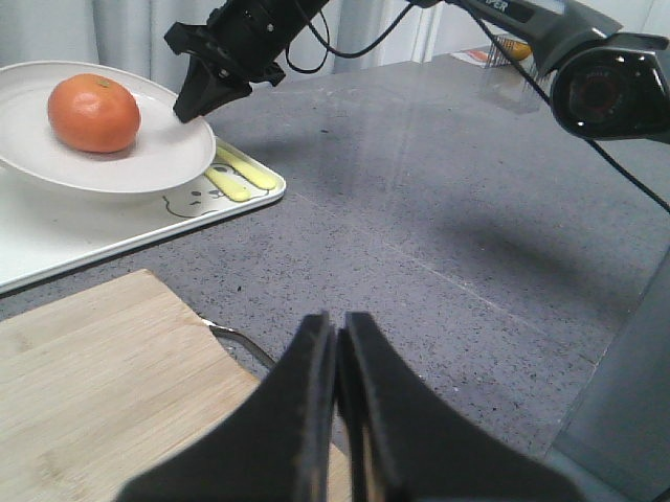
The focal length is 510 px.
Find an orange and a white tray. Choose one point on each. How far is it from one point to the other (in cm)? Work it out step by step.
Orange: pixel (94, 112), depth ≈ 43.2 cm
White tray: pixel (54, 232), depth ≈ 44.1 cm
Difference in the image plane ≈ 10.8 cm
Depth difference = 44.1 - 43.2 = 0.9 cm
Distance = sqrt(difference in the image plane^2 + depth difference^2) = sqrt(10.8^2 + 0.9^2) = 10.8 cm
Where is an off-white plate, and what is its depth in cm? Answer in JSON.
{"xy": [171, 152], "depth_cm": 50.4}
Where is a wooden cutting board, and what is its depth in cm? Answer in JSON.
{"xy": [117, 377], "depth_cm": 31.1}
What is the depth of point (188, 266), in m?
0.43
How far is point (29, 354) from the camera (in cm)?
31.6
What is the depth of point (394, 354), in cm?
9.9
